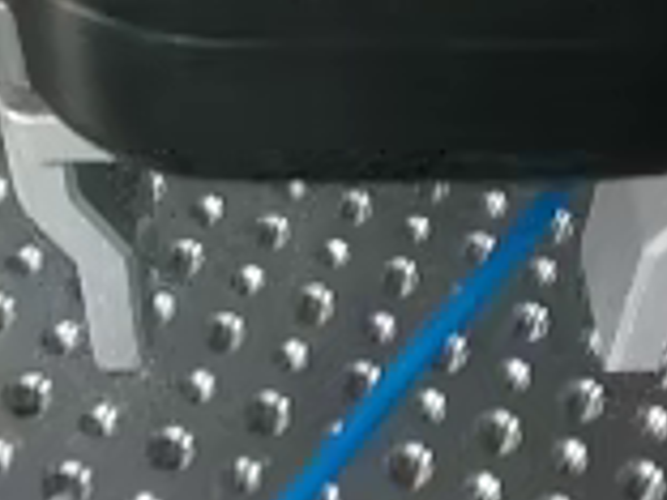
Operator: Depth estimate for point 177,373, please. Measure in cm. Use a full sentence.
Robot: The distance from the camera to point 177,373 is 24.6 centimetres.
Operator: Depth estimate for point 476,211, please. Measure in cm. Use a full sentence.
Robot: The distance from the camera to point 476,211 is 28.5 centimetres.
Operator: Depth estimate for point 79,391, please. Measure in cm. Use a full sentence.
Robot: The distance from the camera to point 79,391 is 24.0 centimetres.
